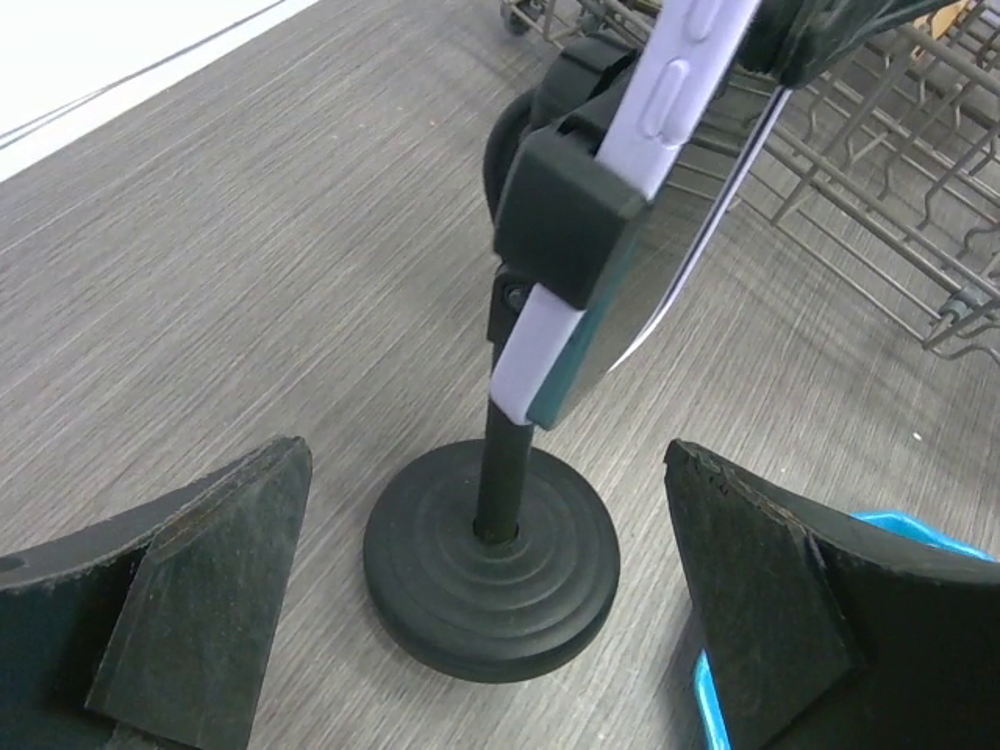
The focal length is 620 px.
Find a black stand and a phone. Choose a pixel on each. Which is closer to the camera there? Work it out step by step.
Black stand: at (494, 558), depth ≈ 25.1 cm
Phone: at (692, 124), depth ≈ 8.8 cm
Compare the depths: 8.8 < 25.1
Answer: phone
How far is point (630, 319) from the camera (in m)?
0.144
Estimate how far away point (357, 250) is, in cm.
36.0
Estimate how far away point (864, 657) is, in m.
0.071
